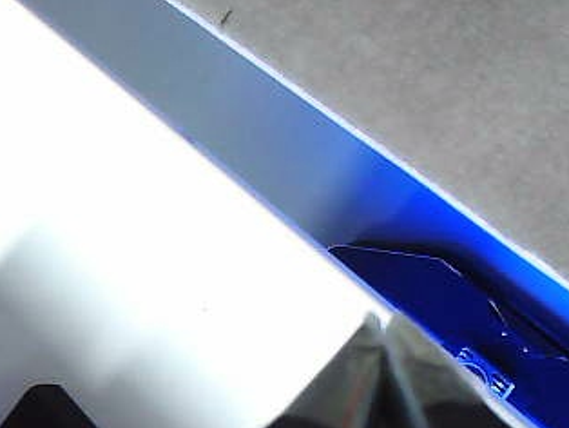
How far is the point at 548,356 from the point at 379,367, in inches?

34.1 in or so.

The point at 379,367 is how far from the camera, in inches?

It's about 4.4 in away.

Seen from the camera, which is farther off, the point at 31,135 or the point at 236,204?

Probably the point at 31,135.

